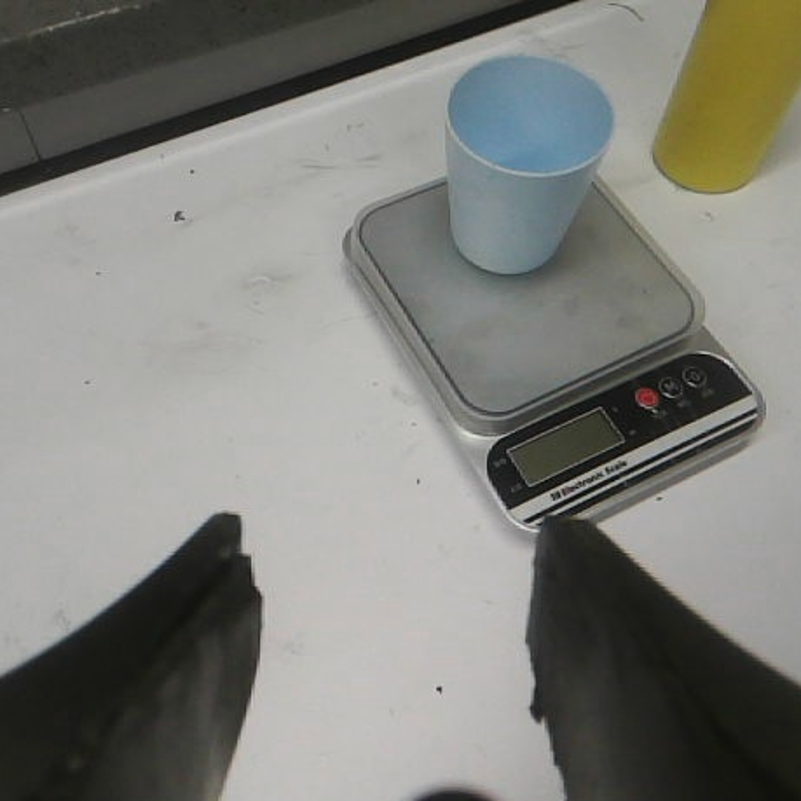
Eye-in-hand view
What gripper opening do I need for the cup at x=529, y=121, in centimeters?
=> 6.7 cm
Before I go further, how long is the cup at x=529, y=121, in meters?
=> 0.099 m
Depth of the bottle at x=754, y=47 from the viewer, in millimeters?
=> 425 mm
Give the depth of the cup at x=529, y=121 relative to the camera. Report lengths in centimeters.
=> 41.7 cm
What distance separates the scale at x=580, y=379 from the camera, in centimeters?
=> 40.8 cm
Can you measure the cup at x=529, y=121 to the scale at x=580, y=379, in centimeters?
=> 12.8 cm
